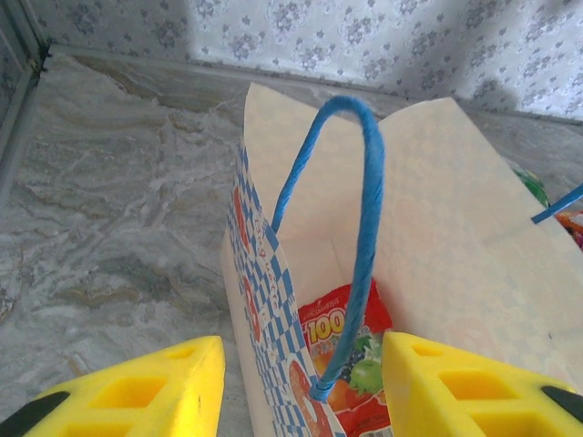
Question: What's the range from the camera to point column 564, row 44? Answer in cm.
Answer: ~60.1 centimeters

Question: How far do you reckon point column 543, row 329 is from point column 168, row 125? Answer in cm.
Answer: ~49.2 centimeters

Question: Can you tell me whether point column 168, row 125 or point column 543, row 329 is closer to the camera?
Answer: point column 543, row 329

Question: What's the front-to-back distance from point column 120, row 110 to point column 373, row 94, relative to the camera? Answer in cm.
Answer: ~15.1 centimeters

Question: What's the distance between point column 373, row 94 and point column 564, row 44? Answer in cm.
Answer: ~32.5 centimeters

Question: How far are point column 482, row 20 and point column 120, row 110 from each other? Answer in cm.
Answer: ~56.4 centimeters

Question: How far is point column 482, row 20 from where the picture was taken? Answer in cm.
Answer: ~55.2 centimeters

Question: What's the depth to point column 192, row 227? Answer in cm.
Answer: ~45.4 centimeters

